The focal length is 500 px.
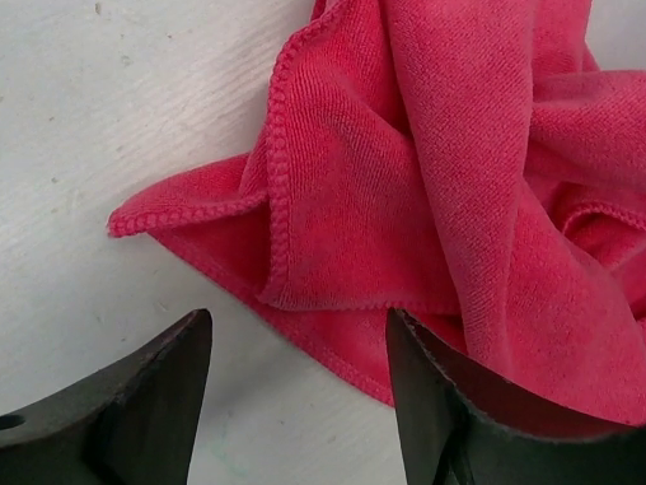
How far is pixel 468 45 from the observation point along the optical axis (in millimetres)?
151

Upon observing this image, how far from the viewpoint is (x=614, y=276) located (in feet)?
0.742

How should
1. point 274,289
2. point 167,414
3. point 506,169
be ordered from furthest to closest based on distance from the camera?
point 274,289 → point 506,169 → point 167,414

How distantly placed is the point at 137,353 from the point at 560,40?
0.604 ft

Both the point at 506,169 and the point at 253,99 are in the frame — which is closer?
the point at 506,169

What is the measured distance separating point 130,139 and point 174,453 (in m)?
0.110

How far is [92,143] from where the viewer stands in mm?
170

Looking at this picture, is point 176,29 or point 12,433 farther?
point 176,29

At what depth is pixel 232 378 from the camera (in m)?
0.191

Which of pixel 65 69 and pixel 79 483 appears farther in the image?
pixel 65 69

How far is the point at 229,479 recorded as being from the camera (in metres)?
0.194

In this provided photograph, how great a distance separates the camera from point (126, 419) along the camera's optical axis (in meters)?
0.083

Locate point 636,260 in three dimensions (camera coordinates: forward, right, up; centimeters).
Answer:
(22.9, 14.7, -0.8)

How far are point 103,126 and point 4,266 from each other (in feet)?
0.189

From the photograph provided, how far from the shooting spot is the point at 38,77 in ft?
0.537

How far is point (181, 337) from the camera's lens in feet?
0.385

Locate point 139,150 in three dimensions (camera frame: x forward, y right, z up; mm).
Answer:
(174, -65, 32)

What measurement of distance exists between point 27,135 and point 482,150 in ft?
0.488

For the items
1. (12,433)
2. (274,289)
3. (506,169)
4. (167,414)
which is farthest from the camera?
(274,289)

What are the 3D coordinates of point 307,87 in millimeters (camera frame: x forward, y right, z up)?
(155, -5, 49)

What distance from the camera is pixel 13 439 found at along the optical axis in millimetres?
62

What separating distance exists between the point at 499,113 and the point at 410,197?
41mm
